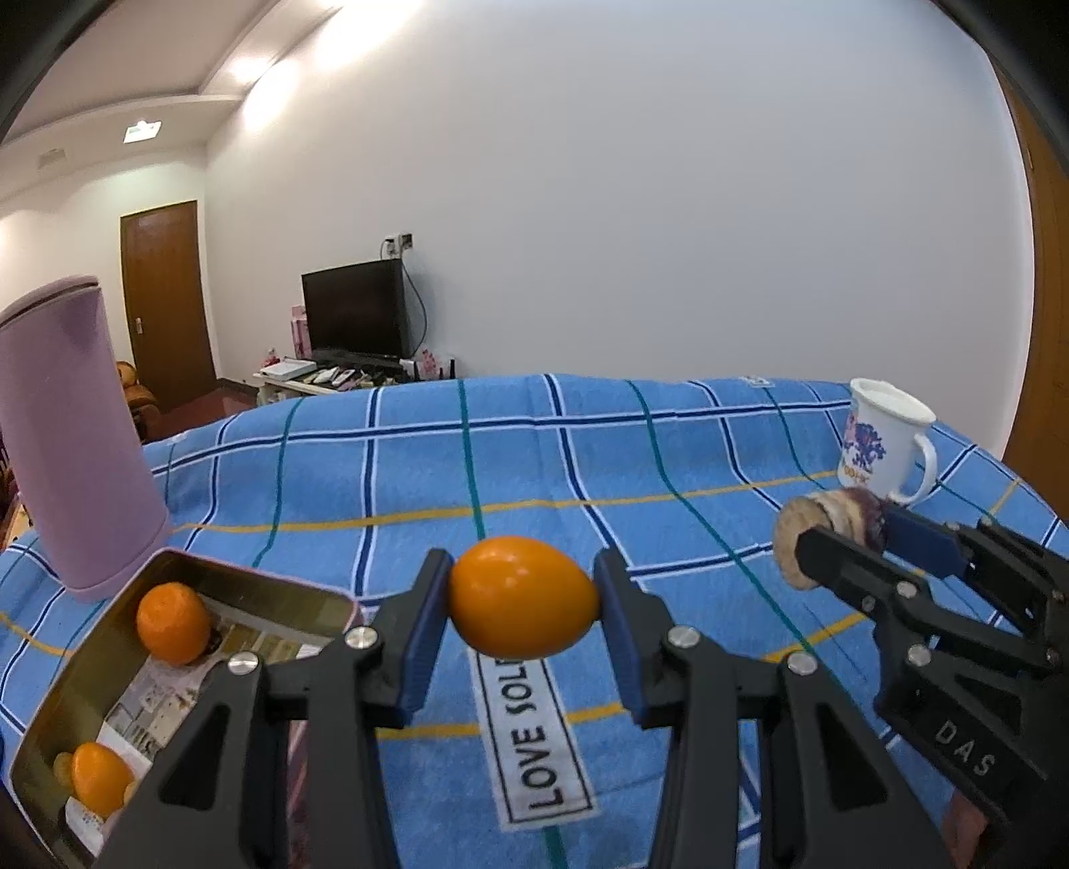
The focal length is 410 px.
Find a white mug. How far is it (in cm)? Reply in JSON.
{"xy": [866, 448], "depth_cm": 26.7}
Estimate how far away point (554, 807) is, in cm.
11.1
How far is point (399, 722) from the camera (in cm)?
6.4
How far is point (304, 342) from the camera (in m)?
2.036
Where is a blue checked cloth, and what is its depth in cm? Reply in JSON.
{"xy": [335, 490], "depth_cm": 28.1}
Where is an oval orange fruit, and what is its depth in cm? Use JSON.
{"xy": [521, 601], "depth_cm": 9.3}
